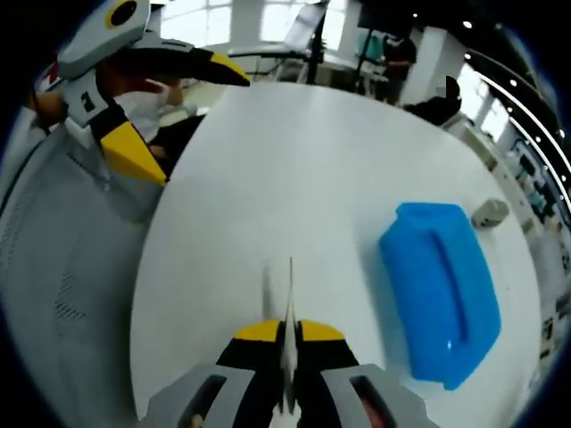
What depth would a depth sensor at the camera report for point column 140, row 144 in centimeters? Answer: ~6.9 cm.
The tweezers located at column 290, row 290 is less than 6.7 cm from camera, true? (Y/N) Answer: N.
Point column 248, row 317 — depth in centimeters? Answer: ~13.4 cm.
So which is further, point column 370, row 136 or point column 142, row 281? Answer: Point column 370, row 136.
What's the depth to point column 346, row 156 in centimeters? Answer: ~26.4 cm.
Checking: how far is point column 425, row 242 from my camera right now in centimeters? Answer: ~19.0 cm.
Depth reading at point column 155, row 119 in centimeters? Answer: ~57.0 cm.
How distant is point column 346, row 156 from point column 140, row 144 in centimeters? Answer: ~26.4 cm.
